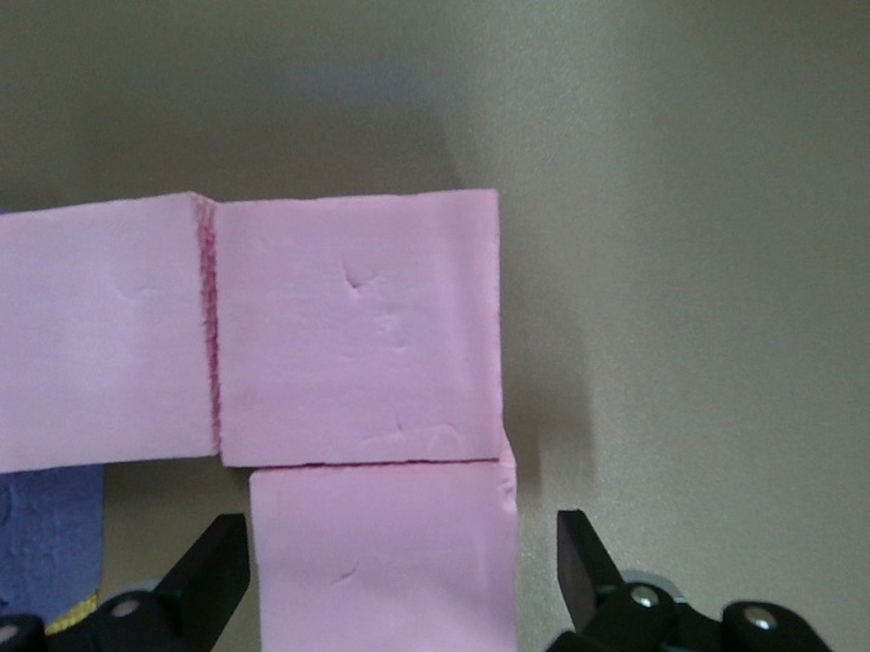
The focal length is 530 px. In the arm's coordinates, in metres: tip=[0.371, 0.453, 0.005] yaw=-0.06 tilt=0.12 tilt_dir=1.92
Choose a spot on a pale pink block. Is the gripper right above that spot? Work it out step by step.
Pale pink block: pixel (385, 557)
Going straight down, the gripper lands at: (403, 519)
Gap right in the image ≈ 0.001 m
Gap up in the image ≈ 0.010 m (measured parallel to the ground, though from here the point appears below the landing spot)
Image right, in the arm's axes = (cos(yaw), sin(yaw)) = (cos(-0.06), sin(-0.06)) = (0.998, -0.060)
Image up, in the arm's axes = (-sin(yaw), cos(yaw)) = (0.060, 0.998)
Move = gap right × image right + gap up × image up = 0.001 × (0.998, -0.060) + 0.010 × (0.060, 0.998) = (0.002, 0.010) m
New position = tip + move = (0.371, 0.453) + (0.002, 0.010) = (0.373, 0.463) m
Distance to move = √(0.002² + 0.010²) = 0.010 m
Lined up (within 0.02 m)? 0.010 < 0.02, so yes
